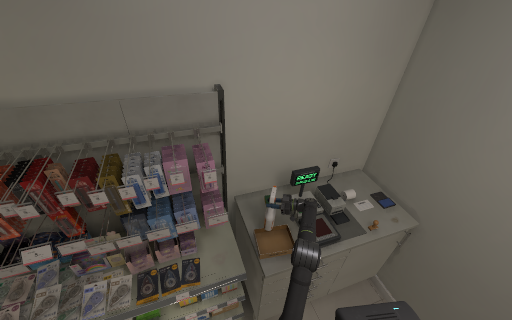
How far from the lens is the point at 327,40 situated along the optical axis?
1226 mm

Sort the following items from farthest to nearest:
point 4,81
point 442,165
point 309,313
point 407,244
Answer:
point 309,313, point 407,244, point 442,165, point 4,81

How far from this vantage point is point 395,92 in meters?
1.623

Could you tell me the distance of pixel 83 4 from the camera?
831 millimetres

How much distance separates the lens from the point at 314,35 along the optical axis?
118.6cm

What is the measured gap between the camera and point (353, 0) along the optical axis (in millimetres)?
1149

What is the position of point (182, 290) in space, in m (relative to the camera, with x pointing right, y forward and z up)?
(-0.364, 1.159, -0.647)

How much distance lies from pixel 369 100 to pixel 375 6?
0.564 m

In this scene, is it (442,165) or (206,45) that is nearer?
(206,45)

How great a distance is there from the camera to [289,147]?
62.56 inches

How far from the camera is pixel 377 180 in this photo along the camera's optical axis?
1.907m

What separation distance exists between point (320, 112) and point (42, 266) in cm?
174.0

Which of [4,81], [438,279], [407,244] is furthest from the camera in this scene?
[407,244]

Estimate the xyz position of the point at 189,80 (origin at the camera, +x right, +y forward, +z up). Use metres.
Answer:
(-0.315, 1.108, 0.377)

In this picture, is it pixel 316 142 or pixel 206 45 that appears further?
pixel 316 142

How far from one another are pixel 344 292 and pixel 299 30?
2100 millimetres

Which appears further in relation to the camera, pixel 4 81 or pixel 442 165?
pixel 442 165

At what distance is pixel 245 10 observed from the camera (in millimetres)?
1015

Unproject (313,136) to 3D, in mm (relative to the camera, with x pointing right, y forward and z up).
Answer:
(395, 1605, 161)

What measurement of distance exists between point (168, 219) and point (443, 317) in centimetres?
189.7

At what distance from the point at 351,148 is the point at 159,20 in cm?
151.1

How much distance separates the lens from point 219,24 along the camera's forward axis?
1.013m

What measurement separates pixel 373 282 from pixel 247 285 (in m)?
1.183
